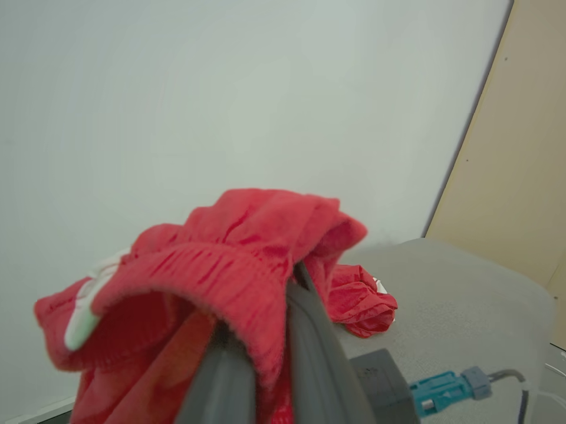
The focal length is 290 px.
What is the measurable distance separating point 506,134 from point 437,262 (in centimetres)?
85.9

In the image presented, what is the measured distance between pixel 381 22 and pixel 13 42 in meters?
0.871

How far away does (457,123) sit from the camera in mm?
1521

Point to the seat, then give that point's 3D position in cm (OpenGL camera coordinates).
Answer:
[464,294], at (47.8, -21.8, -76.6)

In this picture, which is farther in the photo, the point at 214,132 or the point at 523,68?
the point at 523,68

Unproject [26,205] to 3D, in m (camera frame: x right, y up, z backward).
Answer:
(-0.399, 0.011, -0.408)

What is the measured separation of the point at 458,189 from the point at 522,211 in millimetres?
289

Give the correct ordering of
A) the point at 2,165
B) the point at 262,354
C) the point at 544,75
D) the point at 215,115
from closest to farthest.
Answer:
the point at 262,354 < the point at 2,165 < the point at 215,115 < the point at 544,75

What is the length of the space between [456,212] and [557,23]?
2.890 ft

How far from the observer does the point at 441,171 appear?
63.19 inches

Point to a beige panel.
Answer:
(564,147)

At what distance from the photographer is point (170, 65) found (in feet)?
1.630

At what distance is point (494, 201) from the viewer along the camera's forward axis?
4.677ft

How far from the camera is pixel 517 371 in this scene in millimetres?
537

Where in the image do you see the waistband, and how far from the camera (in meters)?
(216,277), 0.070 meters

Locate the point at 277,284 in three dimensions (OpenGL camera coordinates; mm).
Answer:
(-2, -19, -75)

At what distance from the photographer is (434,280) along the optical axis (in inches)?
32.15

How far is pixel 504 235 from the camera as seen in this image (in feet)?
4.636

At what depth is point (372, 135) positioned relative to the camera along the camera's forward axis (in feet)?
3.325

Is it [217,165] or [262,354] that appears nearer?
[262,354]
